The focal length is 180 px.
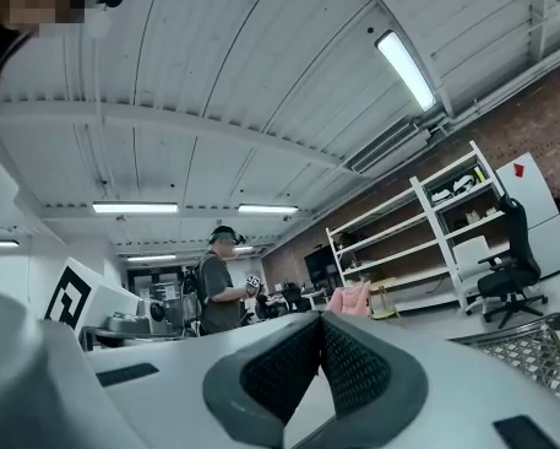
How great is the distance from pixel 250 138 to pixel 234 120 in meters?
0.268

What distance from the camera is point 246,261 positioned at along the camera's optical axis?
566.1 centimetres

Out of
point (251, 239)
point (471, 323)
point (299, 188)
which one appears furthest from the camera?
point (251, 239)

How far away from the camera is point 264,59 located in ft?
4.446

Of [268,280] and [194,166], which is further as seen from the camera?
[268,280]

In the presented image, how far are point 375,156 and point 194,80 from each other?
2.644 meters

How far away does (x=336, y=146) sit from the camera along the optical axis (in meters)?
2.662

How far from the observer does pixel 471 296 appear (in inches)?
59.55

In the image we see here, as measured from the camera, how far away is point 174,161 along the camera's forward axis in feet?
7.705

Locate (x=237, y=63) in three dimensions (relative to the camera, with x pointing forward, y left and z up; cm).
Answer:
(135.5, 45.0, 141.6)

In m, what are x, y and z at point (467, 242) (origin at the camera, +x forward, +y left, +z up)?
(1.573, -2.307, -0.245)

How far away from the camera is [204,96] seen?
1.611 meters

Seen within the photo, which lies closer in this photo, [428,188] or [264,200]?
[428,188]

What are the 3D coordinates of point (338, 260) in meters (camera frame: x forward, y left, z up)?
(3.488, -1.146, -0.728)

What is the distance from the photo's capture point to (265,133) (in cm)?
221.4

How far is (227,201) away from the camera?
3614 millimetres

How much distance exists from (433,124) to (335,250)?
2.885 meters

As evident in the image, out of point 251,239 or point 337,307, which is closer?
point 337,307

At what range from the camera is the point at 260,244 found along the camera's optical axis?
5.447m

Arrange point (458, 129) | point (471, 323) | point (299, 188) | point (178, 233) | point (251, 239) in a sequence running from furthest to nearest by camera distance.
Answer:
1. point (251, 239)
2. point (178, 233)
3. point (299, 188)
4. point (458, 129)
5. point (471, 323)

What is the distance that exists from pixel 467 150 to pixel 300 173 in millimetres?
2879

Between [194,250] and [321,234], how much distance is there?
11.734 ft

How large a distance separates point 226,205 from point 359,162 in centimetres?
264.7
